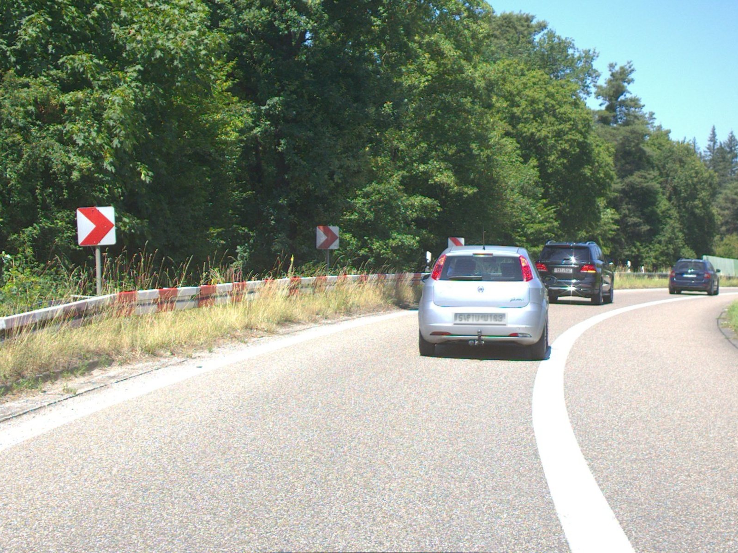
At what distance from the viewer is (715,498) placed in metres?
9.37

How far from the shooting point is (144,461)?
33.1ft

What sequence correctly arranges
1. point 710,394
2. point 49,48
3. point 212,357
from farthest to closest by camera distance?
1. point 49,48
2. point 212,357
3. point 710,394

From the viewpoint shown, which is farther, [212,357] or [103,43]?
[103,43]

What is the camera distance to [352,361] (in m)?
18.5

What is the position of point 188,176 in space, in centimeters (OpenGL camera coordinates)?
(-336, 186, -2946)

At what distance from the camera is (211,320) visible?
21.3m

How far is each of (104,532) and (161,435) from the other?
366 cm

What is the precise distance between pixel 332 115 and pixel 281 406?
22624 mm

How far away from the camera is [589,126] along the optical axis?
256 feet

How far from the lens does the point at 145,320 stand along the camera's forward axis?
732 inches

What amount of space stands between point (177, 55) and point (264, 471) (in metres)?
18.3

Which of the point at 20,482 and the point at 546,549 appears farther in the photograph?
the point at 20,482

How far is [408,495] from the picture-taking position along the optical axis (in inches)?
358

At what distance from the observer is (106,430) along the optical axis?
458 inches

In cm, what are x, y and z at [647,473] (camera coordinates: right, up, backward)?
(183, -128, -1037)

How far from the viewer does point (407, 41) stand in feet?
124

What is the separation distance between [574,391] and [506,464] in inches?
217

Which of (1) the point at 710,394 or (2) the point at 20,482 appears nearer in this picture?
(2) the point at 20,482

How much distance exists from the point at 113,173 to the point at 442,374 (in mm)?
9685

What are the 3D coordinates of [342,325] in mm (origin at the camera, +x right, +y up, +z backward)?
(-436, -793, -25899)

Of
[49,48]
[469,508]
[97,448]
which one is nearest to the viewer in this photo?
[469,508]

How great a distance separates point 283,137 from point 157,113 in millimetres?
13382
